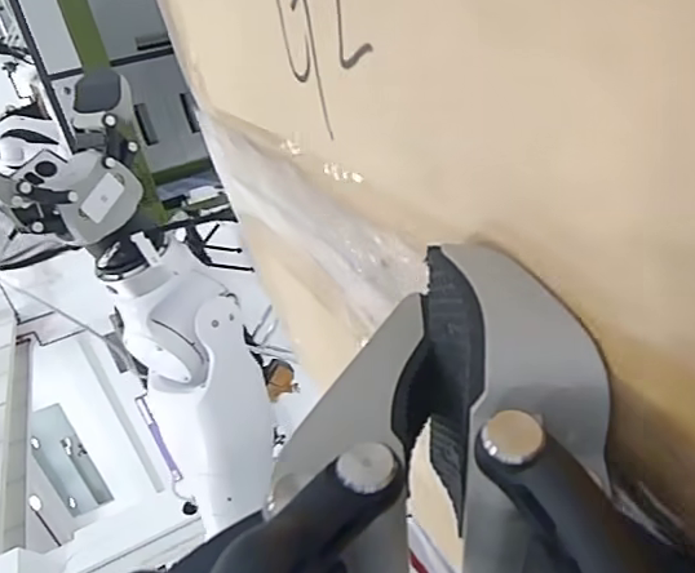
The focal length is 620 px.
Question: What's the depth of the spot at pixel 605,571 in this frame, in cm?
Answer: The scene depth at the spot at pixel 605,571 is 6.5 centimeters.

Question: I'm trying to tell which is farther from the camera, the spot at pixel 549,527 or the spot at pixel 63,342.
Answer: Comparing the spot at pixel 549,527 with the spot at pixel 63,342, the object at greater depth is the spot at pixel 63,342.

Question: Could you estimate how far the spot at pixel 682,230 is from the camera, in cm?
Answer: Relative to the camera, the spot at pixel 682,230 sits at a depth of 6.9 centimeters.

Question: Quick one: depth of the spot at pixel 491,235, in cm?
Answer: Judging by eye, the spot at pixel 491,235 is 11.0 centimeters from the camera.

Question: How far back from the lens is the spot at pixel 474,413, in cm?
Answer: The scene depth at the spot at pixel 474,413 is 9.0 centimeters.

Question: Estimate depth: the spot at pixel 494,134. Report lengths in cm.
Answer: The depth of the spot at pixel 494,134 is 9.9 centimeters.

